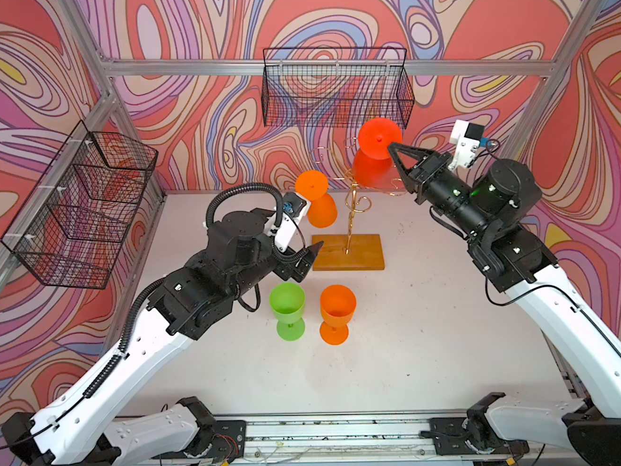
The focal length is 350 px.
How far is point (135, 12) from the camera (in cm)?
83.8
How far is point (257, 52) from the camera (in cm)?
91.1
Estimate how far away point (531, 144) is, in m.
1.068
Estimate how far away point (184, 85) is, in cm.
98.1
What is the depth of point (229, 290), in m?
0.464
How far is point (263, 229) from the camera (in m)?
0.459
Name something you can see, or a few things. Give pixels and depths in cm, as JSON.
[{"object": "green wine glass", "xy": [289, 298], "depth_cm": 83.7}]
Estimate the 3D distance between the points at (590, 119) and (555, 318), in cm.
65.5
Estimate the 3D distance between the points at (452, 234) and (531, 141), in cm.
76.1
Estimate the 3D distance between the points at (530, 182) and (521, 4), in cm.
66.4
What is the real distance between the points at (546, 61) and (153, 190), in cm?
126.8
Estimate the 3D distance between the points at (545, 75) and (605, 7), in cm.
17.7
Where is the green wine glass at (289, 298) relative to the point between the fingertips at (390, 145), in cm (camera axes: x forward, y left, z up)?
24.2, 19.0, -31.4
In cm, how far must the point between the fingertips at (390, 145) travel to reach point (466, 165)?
12.6
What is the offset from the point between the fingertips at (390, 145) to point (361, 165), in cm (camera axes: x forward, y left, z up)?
13.0, 3.1, -1.4
